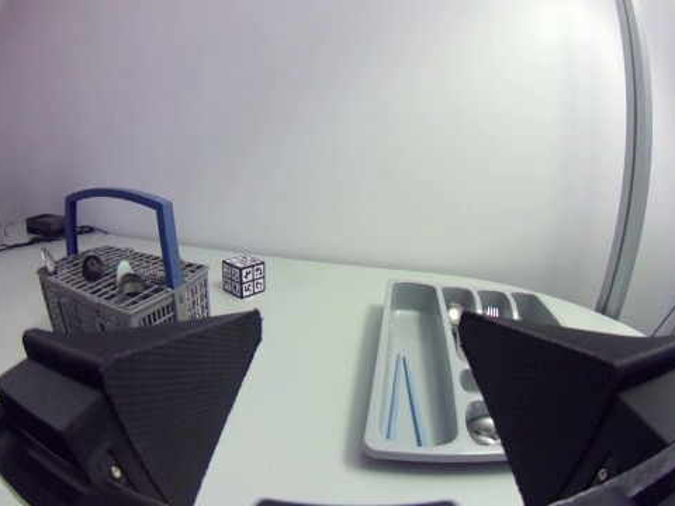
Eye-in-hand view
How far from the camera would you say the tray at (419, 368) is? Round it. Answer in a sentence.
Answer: The distance between the camera and the tray at (419, 368) comes out to 39 cm.
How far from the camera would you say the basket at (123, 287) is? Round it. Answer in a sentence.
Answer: The distance between the camera and the basket at (123, 287) comes out to 26 cm.
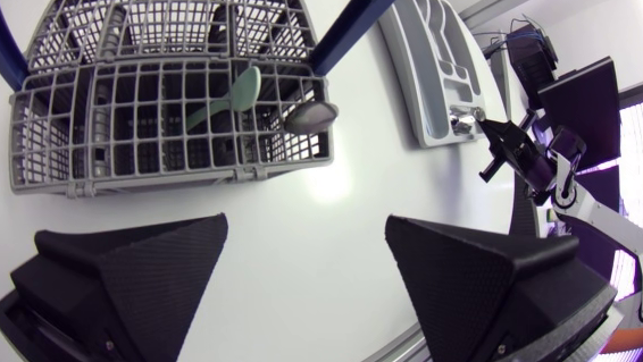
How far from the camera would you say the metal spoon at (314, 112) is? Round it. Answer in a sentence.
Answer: The distance between the camera and the metal spoon at (314, 112) comes out to 15 cm.
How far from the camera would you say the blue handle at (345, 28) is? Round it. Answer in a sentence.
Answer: The distance between the camera and the blue handle at (345, 28) comes out to 13 cm.
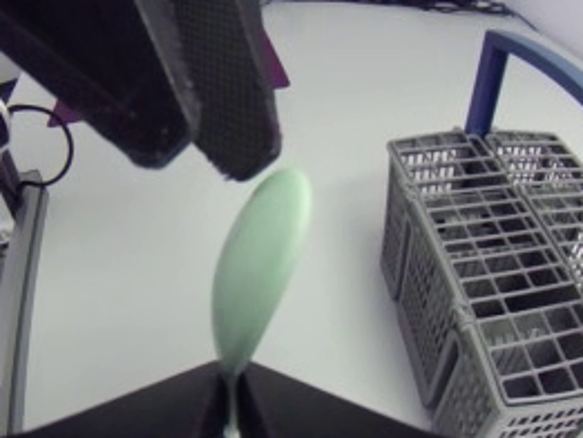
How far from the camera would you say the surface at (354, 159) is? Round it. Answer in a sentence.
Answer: The distance between the camera and the surface at (354, 159) comes out to 56 cm.
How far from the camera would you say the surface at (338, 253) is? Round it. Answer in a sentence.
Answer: The distance between the camera and the surface at (338, 253) comes out to 45 cm.
